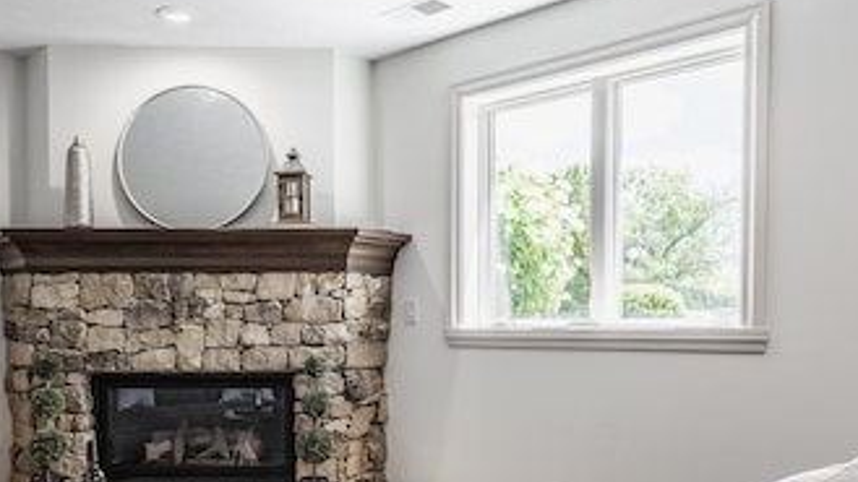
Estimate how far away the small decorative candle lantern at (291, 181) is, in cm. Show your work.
Edge pixels: (294, 148), (294, 224)
Actual size ≈ 36.2 cm
Apparent size = 224 - 148 = 76 px
Focal length ≈ 870 px
Distance from the camera = focal length * actual size / apparent size = 870 * 36.2 / 76 = 414.4 cm
